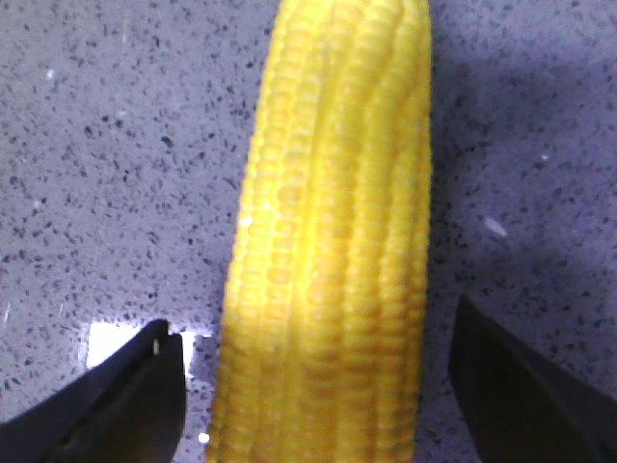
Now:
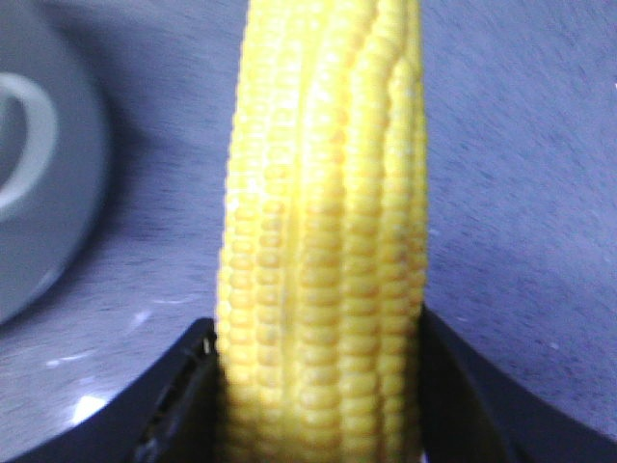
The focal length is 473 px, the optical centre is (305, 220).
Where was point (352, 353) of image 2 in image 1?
moved
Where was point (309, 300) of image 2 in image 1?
moved
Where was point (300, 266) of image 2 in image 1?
moved
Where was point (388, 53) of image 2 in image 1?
moved
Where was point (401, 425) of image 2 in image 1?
moved
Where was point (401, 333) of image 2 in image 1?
moved
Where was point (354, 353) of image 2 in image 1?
moved
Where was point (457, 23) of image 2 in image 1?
out of view
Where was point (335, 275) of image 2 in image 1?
moved
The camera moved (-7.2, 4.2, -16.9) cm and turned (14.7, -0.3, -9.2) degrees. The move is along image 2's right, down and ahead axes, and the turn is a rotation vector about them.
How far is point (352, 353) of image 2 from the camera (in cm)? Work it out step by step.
Same point in image 1: it moved, so can't triangulate
Depth ~ 8.7 cm
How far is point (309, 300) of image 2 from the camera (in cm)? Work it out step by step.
Same point in image 1: it moved, so can't triangulate
Depth ~ 8.6 cm
